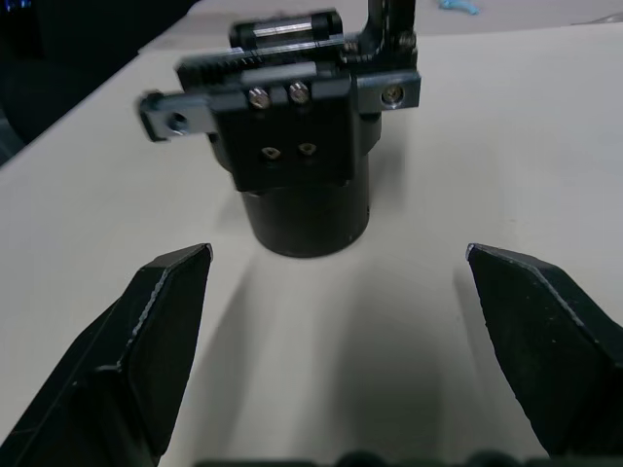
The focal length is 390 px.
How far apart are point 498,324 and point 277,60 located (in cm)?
8.6

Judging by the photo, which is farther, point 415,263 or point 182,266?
point 415,263

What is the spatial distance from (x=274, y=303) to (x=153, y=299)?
2.76 inches

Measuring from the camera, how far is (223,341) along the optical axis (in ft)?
0.42

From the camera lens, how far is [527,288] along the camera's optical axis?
0.08 m

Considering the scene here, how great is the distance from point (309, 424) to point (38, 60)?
987 millimetres

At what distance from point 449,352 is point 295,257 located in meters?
0.07

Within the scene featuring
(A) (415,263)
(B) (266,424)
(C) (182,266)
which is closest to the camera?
(C) (182,266)

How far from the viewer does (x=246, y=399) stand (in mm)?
113

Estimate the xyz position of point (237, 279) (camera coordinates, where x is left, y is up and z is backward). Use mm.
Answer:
(28, -20, -147)

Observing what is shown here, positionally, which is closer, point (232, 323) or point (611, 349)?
point (611, 349)

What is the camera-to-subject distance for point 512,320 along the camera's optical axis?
81mm

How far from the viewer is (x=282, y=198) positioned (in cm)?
12.8

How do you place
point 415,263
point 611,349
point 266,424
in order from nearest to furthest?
point 611,349
point 266,424
point 415,263

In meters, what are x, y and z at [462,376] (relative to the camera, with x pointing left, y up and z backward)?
(-0.043, -0.042, -0.108)

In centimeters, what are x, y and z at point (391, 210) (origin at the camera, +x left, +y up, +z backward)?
(-3.4, 0.7, -16.2)

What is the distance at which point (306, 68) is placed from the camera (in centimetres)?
9.7

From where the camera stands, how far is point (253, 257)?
0.15 metres

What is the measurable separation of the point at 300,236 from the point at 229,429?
0.07 meters

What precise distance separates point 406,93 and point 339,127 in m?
0.02

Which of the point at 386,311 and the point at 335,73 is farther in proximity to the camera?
the point at 386,311

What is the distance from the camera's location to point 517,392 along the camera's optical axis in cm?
7.9

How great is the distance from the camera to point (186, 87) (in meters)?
0.11
